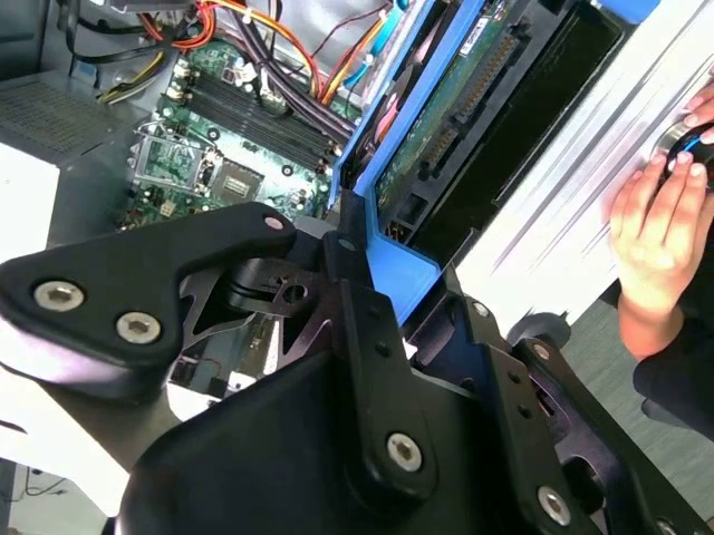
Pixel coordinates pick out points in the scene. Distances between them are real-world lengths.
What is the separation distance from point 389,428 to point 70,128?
0.356 meters

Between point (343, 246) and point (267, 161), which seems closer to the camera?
point (343, 246)

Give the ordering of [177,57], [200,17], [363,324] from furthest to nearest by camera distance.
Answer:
[177,57] > [200,17] > [363,324]

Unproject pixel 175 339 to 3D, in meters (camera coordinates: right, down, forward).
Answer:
(-0.028, 0.012, 0.069)

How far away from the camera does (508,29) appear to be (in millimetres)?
111

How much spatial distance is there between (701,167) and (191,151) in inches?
18.24

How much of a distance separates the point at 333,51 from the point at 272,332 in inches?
11.36

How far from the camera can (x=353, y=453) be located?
0.064m

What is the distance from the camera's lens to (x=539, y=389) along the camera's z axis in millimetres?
110

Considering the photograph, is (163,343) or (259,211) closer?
(163,343)

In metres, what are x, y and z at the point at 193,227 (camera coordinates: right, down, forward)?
(-0.034, -0.008, 0.093)

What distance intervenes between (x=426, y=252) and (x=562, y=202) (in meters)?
0.387

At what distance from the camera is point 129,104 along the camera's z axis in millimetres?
402

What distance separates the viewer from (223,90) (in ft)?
1.256

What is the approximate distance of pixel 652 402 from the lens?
2.526ft

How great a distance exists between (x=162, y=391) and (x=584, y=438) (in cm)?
8.8

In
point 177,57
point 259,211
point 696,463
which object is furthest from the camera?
point 696,463

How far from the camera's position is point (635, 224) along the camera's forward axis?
436 mm

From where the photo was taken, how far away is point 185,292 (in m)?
0.091

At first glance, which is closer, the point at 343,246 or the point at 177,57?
the point at 343,246

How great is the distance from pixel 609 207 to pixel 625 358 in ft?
5.116

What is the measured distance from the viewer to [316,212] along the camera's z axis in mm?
420

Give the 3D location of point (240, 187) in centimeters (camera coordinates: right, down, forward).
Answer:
(-11.3, -7.6, 43.4)
